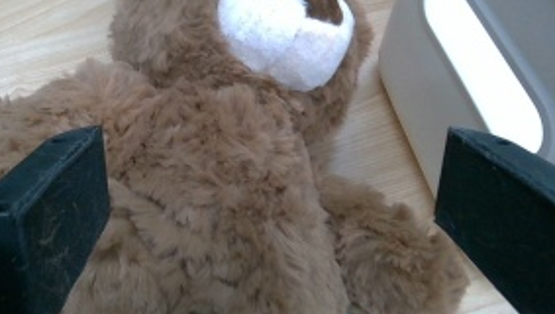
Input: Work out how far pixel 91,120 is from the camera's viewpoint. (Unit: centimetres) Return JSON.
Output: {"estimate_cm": 15.3}
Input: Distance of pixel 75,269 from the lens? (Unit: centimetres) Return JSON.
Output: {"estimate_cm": 8.1}
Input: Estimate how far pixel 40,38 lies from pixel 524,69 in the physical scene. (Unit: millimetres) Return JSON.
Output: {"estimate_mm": 297}
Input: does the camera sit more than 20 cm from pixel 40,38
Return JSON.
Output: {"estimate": true}
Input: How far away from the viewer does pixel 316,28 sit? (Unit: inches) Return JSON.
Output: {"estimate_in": 6.7}
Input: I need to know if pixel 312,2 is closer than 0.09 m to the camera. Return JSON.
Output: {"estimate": false}
